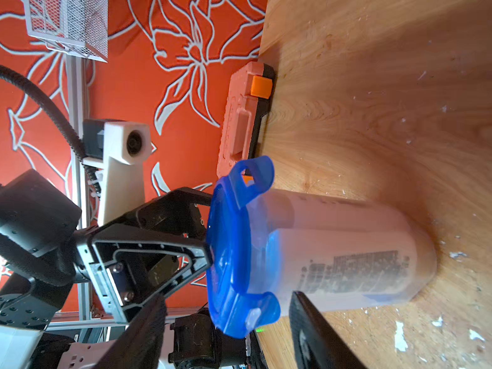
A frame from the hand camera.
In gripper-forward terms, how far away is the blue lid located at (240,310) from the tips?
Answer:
Roughly 0.7 centimeters
